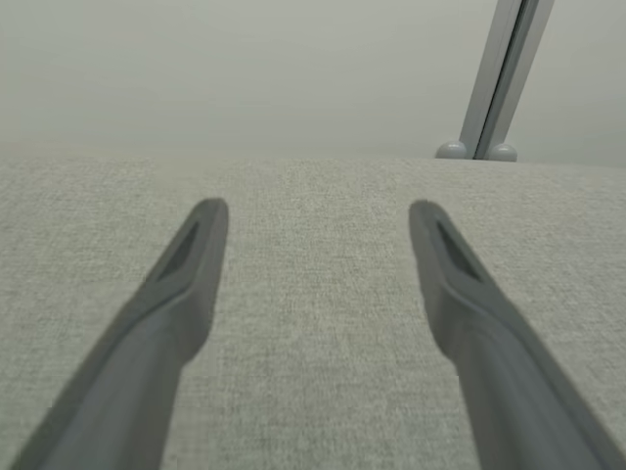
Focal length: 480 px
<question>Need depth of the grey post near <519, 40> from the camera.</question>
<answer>53.5cm.</answer>
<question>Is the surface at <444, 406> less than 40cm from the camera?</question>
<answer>Yep.</answer>
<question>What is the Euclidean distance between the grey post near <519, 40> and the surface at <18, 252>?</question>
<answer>54.8cm.</answer>
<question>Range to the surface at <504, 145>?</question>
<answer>61.2cm.</answer>
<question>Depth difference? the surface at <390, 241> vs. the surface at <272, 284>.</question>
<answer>2.9cm.</answer>
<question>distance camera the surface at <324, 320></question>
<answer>18.0cm.</answer>
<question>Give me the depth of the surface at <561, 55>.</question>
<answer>54.0cm.</answer>
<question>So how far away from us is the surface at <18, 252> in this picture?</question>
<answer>20.2cm.</answer>
